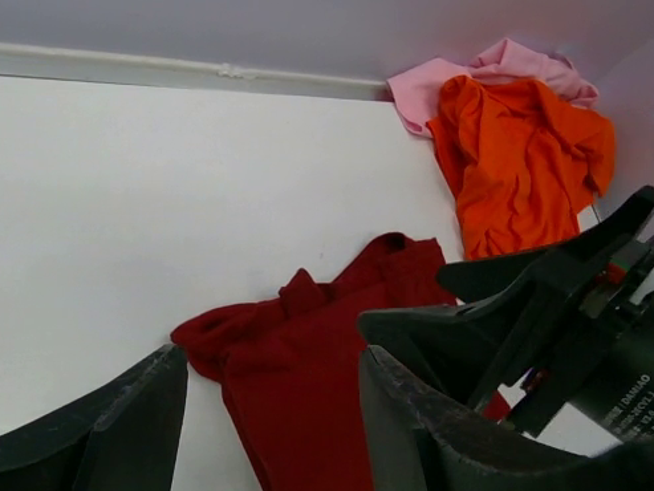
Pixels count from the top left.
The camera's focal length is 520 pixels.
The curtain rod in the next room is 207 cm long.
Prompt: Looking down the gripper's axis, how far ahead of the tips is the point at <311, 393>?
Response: about 12.7 centimetres

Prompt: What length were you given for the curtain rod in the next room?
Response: 207 cm

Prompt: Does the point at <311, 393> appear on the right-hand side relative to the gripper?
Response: yes

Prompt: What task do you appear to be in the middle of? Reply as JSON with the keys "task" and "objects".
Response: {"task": "handling or folding fabric items", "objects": ["dark red cloth", "orange cloth", "pink cloth"]}

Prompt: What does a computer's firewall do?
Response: It monitors network traffic and blocks connections that its rules don't allow.

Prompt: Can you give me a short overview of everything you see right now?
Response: I see a plain white surface with a dark red piece of fabric lying near the middle and bottom of the view. Towards the upper right there is a crumpled orange cloth with a pink one behind it. Black gripper parts reach in from the bottom and the right.

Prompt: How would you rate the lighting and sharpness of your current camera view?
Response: Dim but adequate, slightly soft

